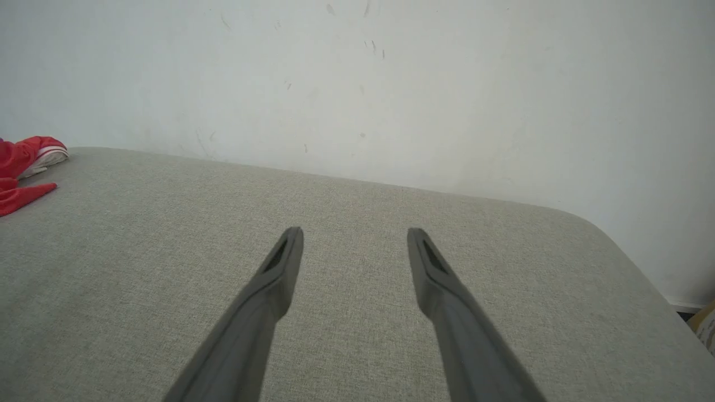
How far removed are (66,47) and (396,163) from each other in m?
0.78

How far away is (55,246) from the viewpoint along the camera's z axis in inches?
11.34

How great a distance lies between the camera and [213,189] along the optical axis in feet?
1.33

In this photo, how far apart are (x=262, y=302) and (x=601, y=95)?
24.20 inches

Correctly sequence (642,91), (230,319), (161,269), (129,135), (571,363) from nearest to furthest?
(230,319)
(571,363)
(161,269)
(642,91)
(129,135)

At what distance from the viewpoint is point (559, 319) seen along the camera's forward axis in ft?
0.88

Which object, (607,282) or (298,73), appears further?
(298,73)

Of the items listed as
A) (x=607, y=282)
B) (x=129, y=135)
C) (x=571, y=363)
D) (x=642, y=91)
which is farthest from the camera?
(x=129, y=135)

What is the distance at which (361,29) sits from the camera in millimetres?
465

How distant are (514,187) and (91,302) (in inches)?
26.35

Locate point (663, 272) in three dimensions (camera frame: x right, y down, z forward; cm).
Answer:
(73.4, 17.5, 61.6)

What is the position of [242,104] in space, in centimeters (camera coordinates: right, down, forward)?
(-23.7, -19.9, 58.0)

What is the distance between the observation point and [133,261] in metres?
0.28

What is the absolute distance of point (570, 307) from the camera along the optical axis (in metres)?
0.28

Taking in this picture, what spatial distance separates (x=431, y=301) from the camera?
0.265 feet

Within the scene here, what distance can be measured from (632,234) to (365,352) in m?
0.70

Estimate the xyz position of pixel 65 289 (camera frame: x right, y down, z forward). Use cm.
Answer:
(-27.2, 8.5, 24.7)

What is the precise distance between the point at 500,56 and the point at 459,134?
144 millimetres

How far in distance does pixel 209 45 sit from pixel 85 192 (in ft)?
1.10

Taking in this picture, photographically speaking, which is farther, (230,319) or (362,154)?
(362,154)

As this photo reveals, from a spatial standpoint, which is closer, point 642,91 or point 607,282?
point 607,282

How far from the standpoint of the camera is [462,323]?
0.07 m

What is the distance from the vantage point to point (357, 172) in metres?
0.62
